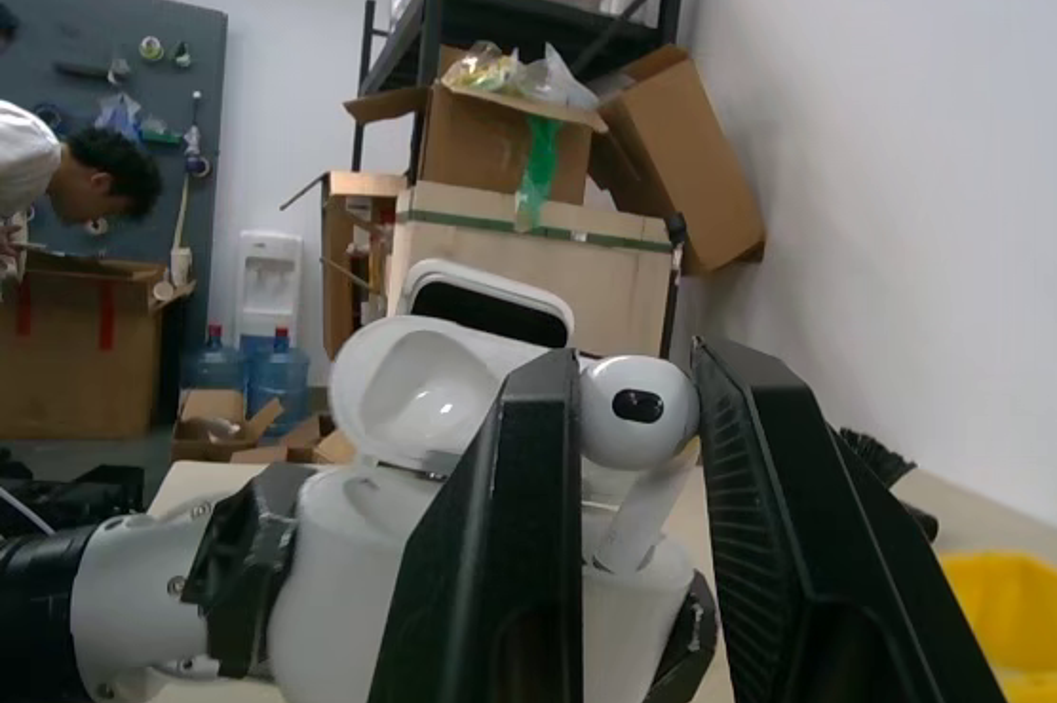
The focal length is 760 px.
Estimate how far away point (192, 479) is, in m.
0.628
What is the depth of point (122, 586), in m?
0.229
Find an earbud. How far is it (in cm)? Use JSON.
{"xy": [635, 399], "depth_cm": 9.6}
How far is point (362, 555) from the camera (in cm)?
13.4
